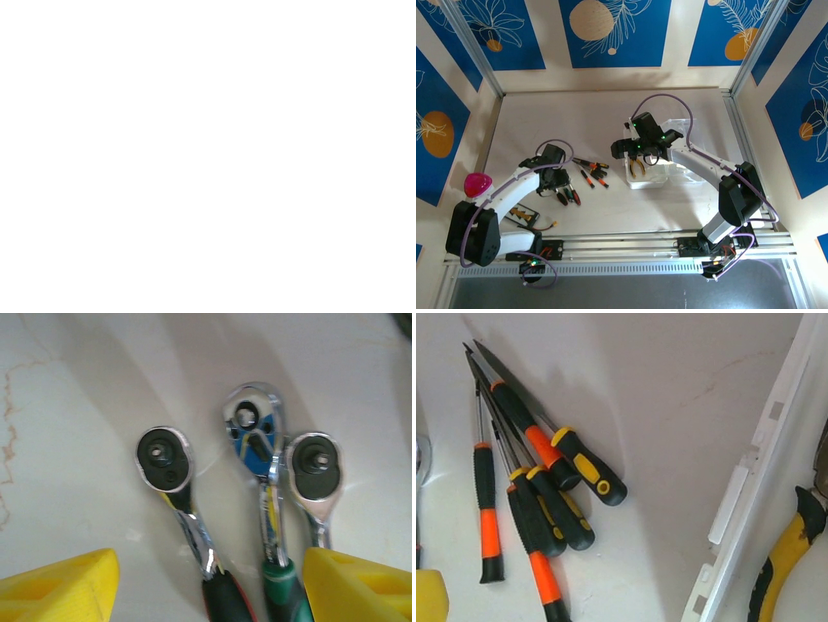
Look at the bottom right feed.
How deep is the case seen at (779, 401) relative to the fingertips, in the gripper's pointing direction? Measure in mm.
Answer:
78 mm.
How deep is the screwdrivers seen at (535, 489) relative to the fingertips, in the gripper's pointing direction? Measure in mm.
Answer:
148 mm.
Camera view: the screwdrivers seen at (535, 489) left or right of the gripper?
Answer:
Left.
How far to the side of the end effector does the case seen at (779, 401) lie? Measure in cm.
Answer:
5.1 cm right.
